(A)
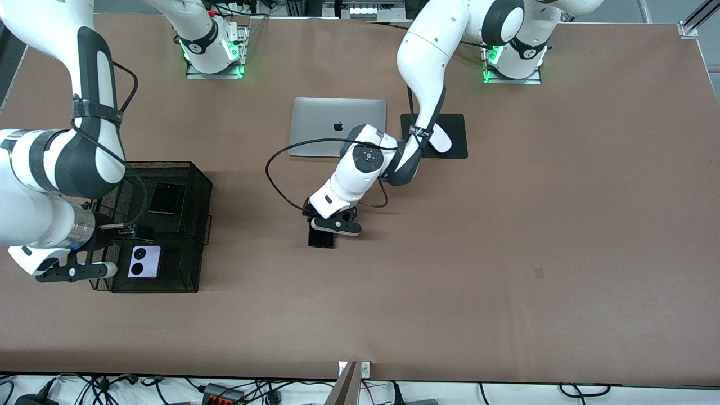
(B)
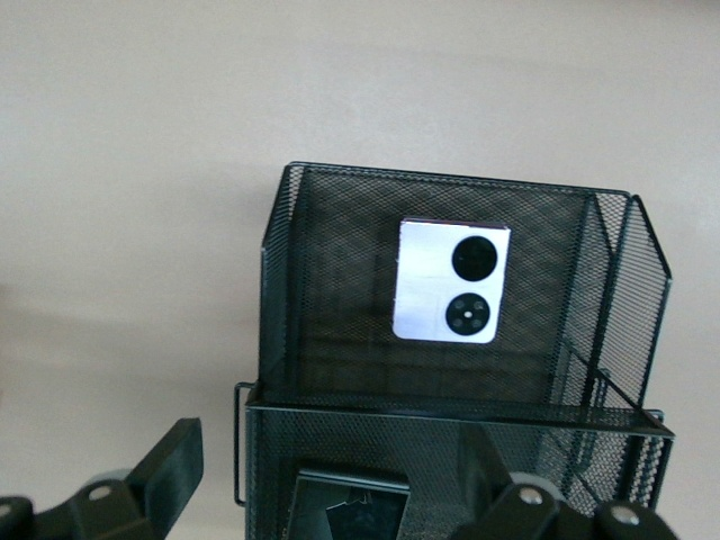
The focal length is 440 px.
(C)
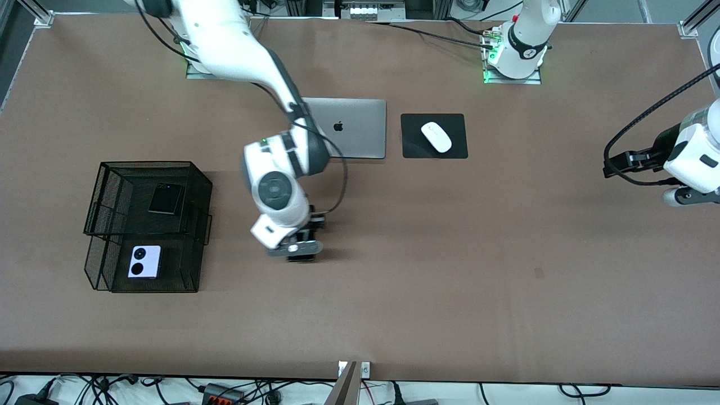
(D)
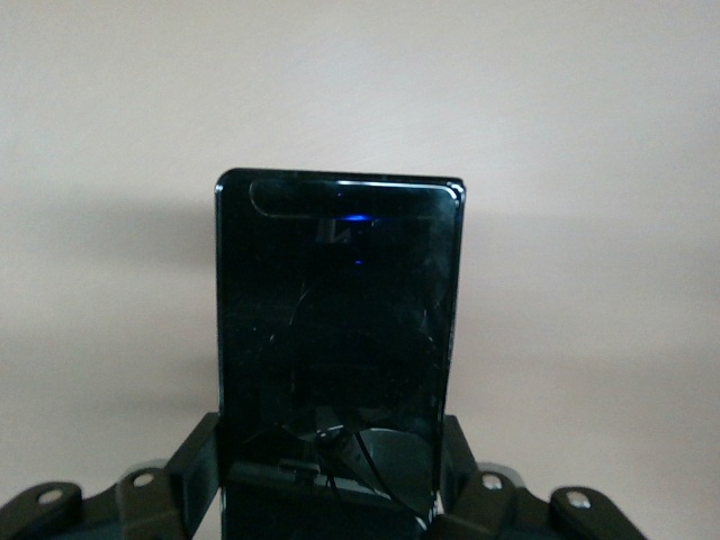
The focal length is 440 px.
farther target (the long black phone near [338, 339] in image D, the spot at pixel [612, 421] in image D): the spot at pixel [612, 421] in image D
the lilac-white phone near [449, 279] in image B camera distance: 30.1 centimetres
